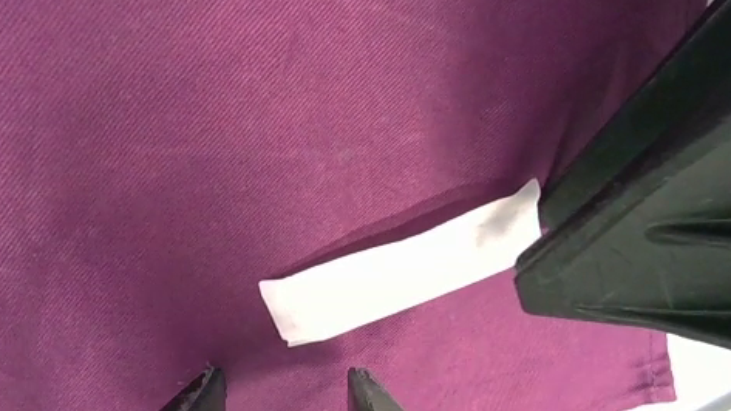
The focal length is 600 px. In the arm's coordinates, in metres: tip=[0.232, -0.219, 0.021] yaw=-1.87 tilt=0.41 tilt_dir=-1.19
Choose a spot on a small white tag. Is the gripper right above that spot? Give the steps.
Small white tag: pixel (360, 288)
Spot straight below the gripper: (279, 357)
Offset right in the image ≈ 0.022 m
Offset up in the image ≈ 0.018 m
Image right, in the arm's axes = (cos(yaw), sin(yaw)) = (cos(-1.87), sin(-1.87)) = (-0.295, -0.956)
Image up, in the arm's axes = (-sin(yaw), cos(yaw)) = (0.956, -0.295)
Move = offset right · image right + offset up · image up = 0.022 · (-0.295, -0.956) + 0.018 · (0.956, -0.295) = (0.011, -0.026) m
Goal = tip + move = (0.232, -0.219) + (0.011, -0.026) = (0.243, -0.245) m
Length of the move = √(0.011² + (-0.026)²) = 0.028 m
Lined up (within 0.02 m)? 0.028 ≥ 0.02, so no
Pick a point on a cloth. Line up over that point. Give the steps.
Cloth: pixel (102, 116)
Spot straight below the gripper: (279, 357)
Offset right in the image ≈ -0.031 m
Offset up in the image ≈ 0.066 m
Image right, in the arm's axes = (cos(yaw), sin(yaw)) = (cos(-1.87), sin(-1.87)) = (-0.295, -0.956)
Image up, in the arm's axes = (-sin(yaw), cos(yaw)) = (0.956, -0.295)
Move = offset right · image right + offset up · image up = -0.031 · (-0.295, -0.956) + 0.066 · (0.956, -0.295) = (0.072, 0.010) m
Goal = tip + move = (0.232, -0.219) + (0.072, 0.010) = (0.304, -0.209) m
Length of the move = √(0.072² + 0.010²) = 0.073 m
Already lined up (within 0.02 m)? 0.073 ≥ 0.02, so no
